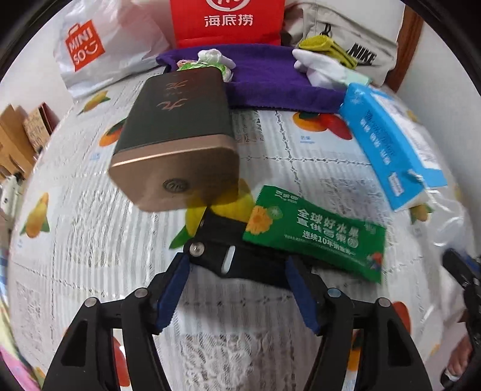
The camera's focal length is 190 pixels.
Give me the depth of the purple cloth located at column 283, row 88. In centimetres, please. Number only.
16.9

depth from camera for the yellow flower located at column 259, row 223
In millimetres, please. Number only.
124

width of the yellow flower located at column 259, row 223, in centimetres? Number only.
1.5

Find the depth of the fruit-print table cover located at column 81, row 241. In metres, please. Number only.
0.122

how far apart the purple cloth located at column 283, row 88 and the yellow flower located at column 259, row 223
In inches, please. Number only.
6.1

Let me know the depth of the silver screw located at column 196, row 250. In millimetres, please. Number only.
124

